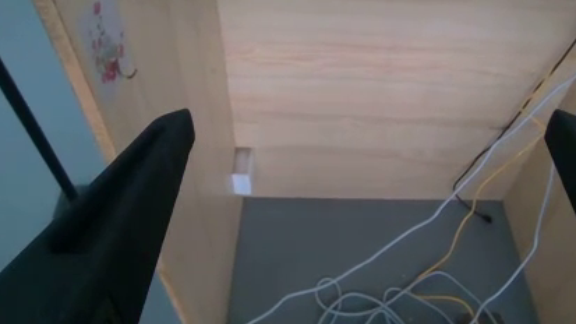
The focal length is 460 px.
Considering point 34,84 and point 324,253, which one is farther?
point 34,84

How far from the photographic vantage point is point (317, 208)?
127.0cm

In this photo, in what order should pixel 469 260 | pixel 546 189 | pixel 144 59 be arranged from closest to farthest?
1. pixel 144 59
2. pixel 546 189
3. pixel 469 260

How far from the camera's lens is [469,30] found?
0.87 metres

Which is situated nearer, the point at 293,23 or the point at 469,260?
the point at 293,23

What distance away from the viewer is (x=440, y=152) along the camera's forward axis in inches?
44.99

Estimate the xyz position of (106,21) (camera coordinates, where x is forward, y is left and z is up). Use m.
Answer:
(0.401, 0.149, 0.117)

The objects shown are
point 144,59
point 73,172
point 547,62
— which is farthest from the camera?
point 73,172

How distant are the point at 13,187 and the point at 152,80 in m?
1.03

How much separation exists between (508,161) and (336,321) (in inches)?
23.13

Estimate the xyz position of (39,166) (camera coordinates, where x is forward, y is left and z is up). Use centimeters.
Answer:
(139.2, 68.7, -1.2)

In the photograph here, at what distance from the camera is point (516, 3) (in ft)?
2.68

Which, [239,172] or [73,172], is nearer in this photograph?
[239,172]

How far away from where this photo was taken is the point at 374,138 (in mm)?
1111

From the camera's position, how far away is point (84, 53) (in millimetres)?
367

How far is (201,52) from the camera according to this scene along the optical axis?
746mm

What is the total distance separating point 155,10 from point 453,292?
95.9cm

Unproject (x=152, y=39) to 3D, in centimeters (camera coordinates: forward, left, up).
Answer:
(51.6, 14.4, 13.2)

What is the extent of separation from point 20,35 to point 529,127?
4.922ft

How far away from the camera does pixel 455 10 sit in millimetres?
835

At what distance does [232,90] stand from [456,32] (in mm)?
474

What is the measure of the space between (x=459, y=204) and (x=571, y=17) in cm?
59.4

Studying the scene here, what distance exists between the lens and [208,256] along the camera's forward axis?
0.87 metres
